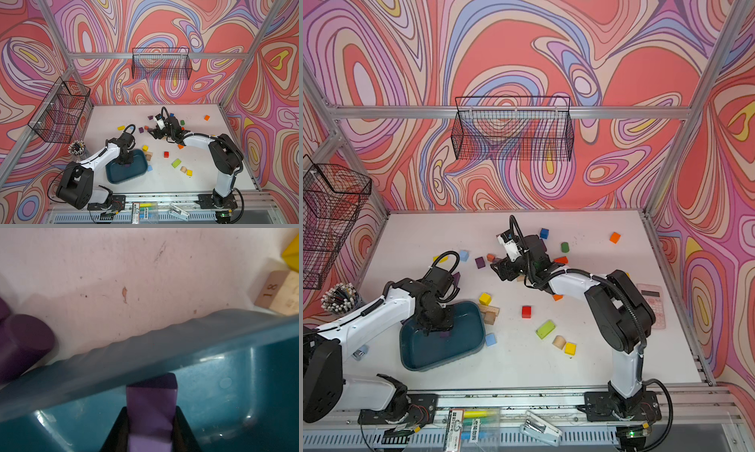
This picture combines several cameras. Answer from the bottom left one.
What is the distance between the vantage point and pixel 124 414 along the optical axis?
85 mm

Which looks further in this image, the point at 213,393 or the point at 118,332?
the point at 213,393

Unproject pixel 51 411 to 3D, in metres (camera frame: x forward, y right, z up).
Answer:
(0.136, -0.100, -0.068)

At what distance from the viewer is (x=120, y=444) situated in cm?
7.0

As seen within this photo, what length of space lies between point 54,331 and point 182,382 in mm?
119

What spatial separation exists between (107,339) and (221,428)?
0.161 m

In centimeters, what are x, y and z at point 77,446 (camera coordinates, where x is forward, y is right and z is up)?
(15.7, -8.4, -11.7)

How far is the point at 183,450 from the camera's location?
65 mm

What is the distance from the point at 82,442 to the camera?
0.155m

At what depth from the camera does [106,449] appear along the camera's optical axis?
0.198ft

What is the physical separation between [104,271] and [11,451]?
15.9 cm

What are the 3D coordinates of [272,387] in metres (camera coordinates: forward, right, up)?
(0.122, 0.111, -0.040)

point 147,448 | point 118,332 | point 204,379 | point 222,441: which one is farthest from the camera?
point 222,441

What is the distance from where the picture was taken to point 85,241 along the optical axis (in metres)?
0.085

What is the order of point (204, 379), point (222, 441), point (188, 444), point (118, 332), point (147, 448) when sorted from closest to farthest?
point (188, 444) < point (147, 448) < point (118, 332) < point (204, 379) < point (222, 441)

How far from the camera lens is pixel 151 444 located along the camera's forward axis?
0.085 meters

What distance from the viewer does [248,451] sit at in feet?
0.468

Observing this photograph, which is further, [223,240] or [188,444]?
[223,240]

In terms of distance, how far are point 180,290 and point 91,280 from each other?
0.065m

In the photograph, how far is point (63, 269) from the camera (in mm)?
91

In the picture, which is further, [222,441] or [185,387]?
[222,441]

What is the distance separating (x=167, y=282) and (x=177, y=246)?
0.022m

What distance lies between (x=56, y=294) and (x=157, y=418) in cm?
10.6
